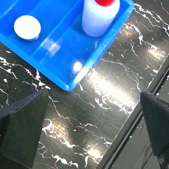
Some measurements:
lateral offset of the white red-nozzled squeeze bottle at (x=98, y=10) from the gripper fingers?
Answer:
right 0.3 centimetres
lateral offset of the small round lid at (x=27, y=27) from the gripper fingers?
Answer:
left 13.2 centimetres
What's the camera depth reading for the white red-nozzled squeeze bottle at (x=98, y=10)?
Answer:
24.4 centimetres
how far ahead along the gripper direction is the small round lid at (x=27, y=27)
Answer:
17.7 centimetres
